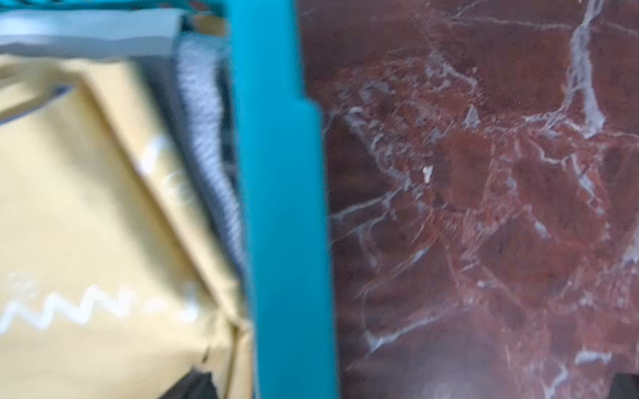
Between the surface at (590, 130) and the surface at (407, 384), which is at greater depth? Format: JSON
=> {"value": "surface at (407, 384)"}
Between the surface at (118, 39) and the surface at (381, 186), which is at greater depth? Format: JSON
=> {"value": "surface at (381, 186)"}
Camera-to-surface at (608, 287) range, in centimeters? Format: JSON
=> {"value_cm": 16.1}
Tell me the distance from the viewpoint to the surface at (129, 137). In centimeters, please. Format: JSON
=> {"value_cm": 15.2}
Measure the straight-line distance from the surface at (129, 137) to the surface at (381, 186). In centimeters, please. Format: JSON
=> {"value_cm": 9.4}
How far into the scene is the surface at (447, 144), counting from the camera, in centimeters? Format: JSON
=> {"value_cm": 17.5}
